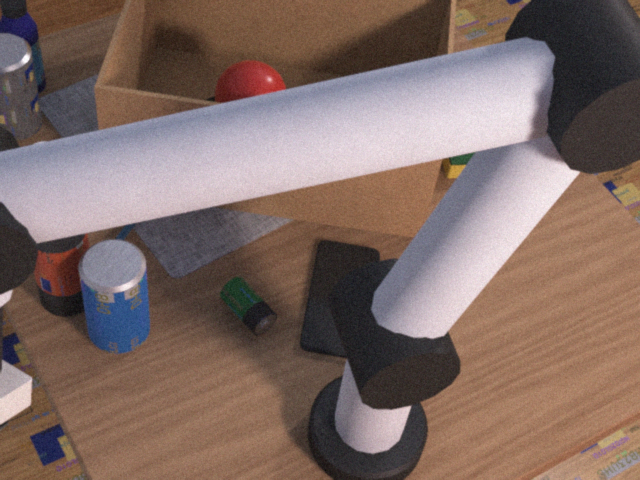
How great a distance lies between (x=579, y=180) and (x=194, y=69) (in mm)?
520

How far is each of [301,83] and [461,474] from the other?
1.880 ft

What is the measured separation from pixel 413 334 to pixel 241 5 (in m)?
0.619

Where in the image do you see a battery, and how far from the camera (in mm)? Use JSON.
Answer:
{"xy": [248, 305], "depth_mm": 1138}

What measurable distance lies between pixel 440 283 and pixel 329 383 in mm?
290

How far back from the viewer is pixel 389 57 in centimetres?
137.4

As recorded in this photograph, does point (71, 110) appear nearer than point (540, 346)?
No

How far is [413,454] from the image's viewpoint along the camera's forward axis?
1.044 meters

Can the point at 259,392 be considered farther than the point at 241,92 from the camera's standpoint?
No

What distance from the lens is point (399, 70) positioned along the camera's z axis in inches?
28.22

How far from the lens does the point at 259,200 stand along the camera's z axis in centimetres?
123.5

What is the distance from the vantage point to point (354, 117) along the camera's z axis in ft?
2.311

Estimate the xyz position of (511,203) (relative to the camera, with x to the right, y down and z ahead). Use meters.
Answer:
(0.139, -0.027, 0.767)

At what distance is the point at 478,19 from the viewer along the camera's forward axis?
268.0 cm

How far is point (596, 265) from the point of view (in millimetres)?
1256

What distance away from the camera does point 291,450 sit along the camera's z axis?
107.3cm

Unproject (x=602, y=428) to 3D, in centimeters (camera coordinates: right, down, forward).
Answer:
(30.1, 20.1, 112.2)

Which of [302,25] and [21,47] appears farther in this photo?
[302,25]
